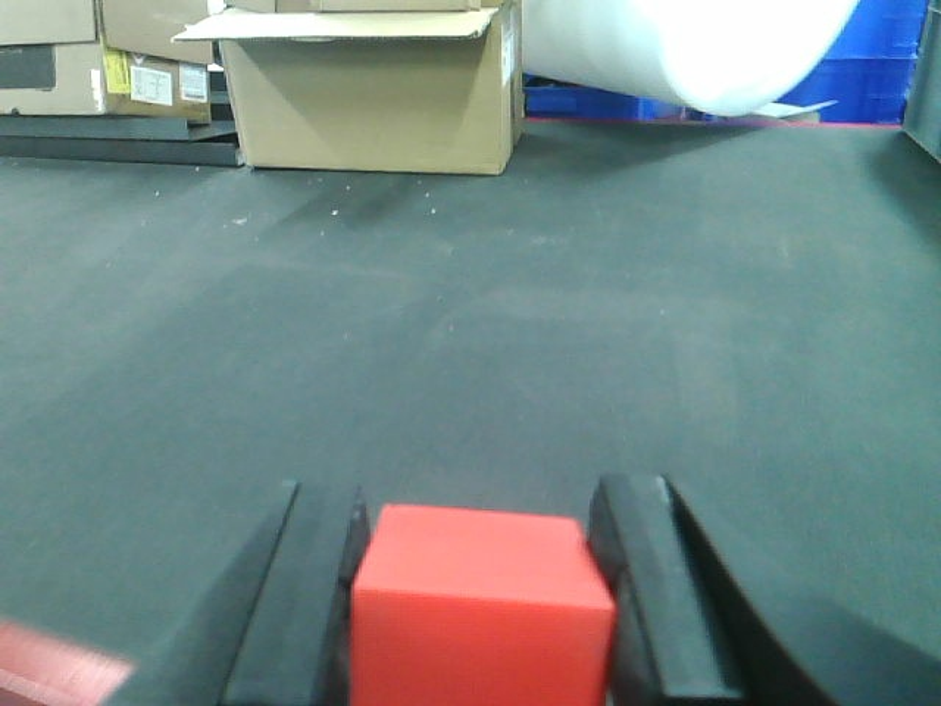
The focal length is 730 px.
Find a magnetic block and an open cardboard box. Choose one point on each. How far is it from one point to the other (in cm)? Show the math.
Magnetic block: at (484, 609), depth: about 8.8 cm
Open cardboard box: at (375, 96), depth: about 112.3 cm
Difference across the image: about 41.9 cm
Depth difference = 112.3 - 8.8 = 103.5 cm
Straight-line distance = sqrt(difference across the image^2 + depth difference^2) = sqrt(41.9^2 + 103.5^2) = 111.7 cm
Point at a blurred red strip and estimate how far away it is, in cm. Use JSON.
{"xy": [52, 667], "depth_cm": 41.4}
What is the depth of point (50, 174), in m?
1.296
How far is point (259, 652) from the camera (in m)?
0.073
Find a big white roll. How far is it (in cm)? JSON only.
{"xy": [691, 44], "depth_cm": 107.1}
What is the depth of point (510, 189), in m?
1.081
